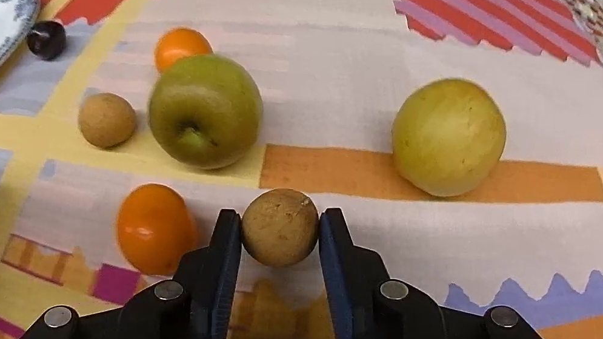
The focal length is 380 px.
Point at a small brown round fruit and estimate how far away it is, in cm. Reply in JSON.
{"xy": [280, 228], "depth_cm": 10.7}
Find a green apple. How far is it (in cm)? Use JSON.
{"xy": [206, 112], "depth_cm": 14.0}
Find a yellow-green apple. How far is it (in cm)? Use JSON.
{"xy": [448, 136], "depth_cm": 13.2}
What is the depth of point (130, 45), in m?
0.233
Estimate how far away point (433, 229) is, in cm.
14.6
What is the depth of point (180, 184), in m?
0.163
